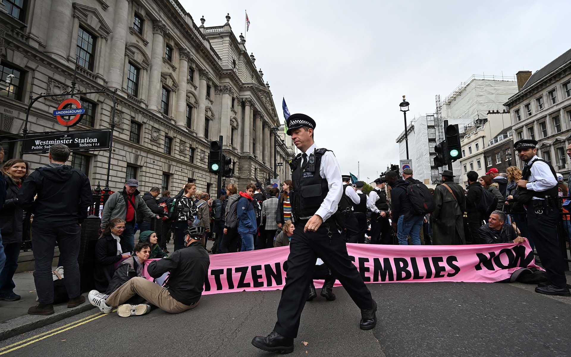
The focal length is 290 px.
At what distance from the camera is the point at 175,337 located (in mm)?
2945

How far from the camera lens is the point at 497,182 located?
8062 millimetres

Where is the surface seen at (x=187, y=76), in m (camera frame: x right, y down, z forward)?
(-10.21, -10.71, 29.80)

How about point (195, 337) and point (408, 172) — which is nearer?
point (195, 337)

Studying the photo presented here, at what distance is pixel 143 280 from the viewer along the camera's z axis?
12.5ft

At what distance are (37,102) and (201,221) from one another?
1381cm

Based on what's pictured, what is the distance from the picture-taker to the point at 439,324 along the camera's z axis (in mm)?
2979

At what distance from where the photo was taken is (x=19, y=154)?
43.9ft

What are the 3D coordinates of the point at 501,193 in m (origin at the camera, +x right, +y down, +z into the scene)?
(5.90, 0.41, 7.79)

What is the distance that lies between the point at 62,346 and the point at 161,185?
77.1ft

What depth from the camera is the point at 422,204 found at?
6098 millimetres

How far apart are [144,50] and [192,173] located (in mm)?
11876

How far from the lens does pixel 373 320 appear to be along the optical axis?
2852 mm

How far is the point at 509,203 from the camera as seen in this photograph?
5395 millimetres

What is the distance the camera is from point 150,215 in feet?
21.7

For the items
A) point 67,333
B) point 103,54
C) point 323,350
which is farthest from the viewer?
point 103,54

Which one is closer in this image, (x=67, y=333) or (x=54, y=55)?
(x=67, y=333)

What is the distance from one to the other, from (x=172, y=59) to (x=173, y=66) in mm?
874

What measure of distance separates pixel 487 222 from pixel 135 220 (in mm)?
8337

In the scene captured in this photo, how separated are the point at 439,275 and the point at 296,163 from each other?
3666 millimetres

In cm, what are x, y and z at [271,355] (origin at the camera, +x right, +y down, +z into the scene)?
(-12, 153, 247)

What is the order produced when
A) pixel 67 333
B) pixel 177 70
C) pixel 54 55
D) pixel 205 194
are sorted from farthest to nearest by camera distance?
pixel 177 70 → pixel 54 55 → pixel 205 194 → pixel 67 333

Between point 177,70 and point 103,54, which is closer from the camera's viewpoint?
point 103,54
